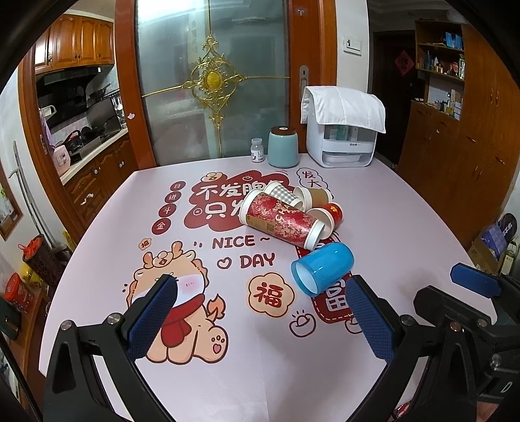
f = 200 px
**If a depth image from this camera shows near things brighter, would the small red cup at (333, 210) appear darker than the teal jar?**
no

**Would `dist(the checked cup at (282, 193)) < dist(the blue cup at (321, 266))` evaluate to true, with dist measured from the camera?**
no

